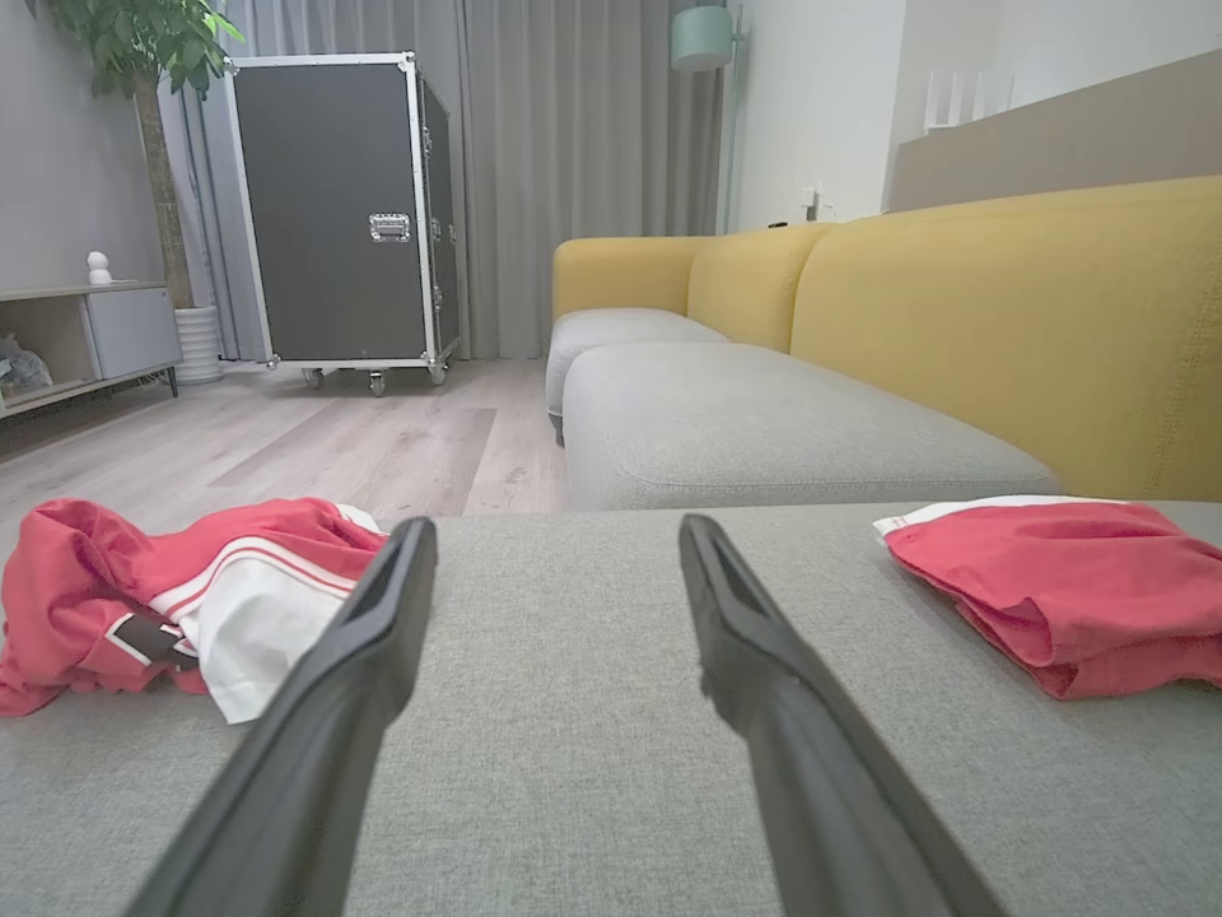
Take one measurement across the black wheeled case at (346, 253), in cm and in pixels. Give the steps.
Actual size ≈ 119.3 cm
Edges: (337, 56), (352, 370)
Size in the image = sqrt((352 - 337)^2 + (370 - 56)^2) = 314 px
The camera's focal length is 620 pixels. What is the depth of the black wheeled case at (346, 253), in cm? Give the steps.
Distance from the camera = focal length * actual size / size in the image = 620 * 119.3 / 314 = 235.6 cm
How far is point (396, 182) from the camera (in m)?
2.465
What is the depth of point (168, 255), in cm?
295.4
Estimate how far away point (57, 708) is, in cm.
29.2
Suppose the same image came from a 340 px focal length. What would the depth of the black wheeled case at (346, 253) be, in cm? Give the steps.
Distance from the camera = focal length * actual size / size in the image = 340 * 119.3 / 314 = 129.2 cm
